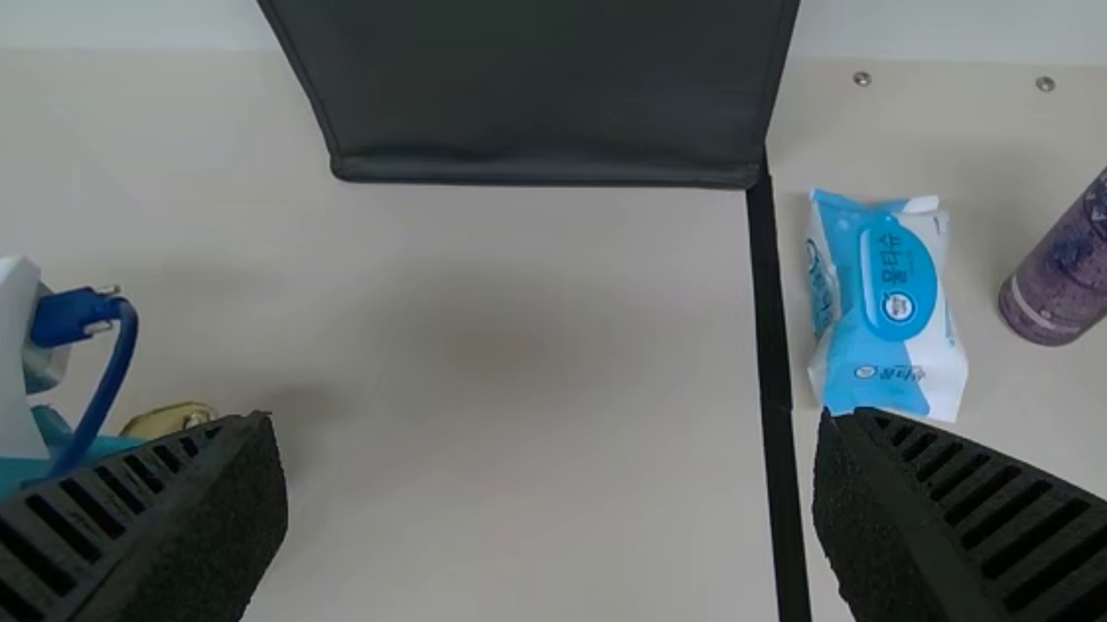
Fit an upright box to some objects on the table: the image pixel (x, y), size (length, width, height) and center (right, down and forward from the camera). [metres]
blue wet wipes pack: [885, 330], [0.137, 0.085, 0.058], [0.196, -0.005, 0.463] m

